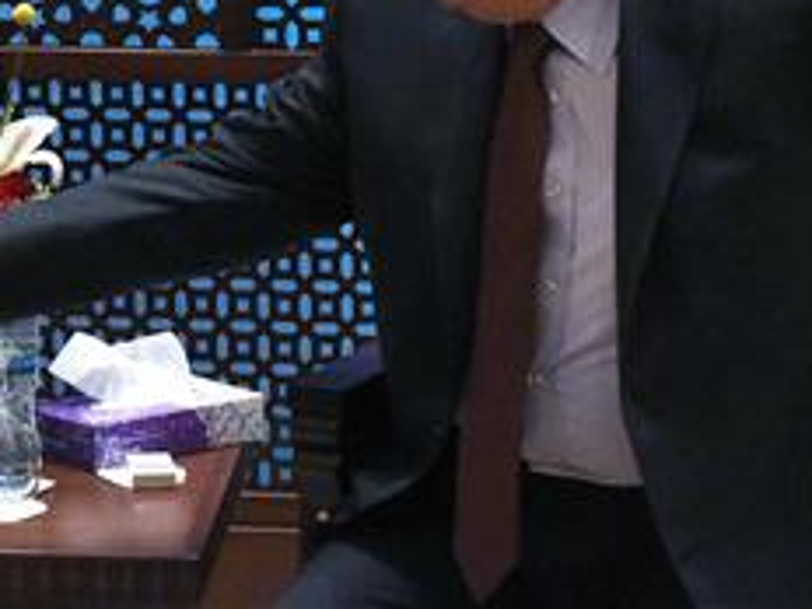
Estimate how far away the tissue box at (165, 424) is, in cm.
393.3
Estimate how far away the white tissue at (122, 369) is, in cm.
404.7
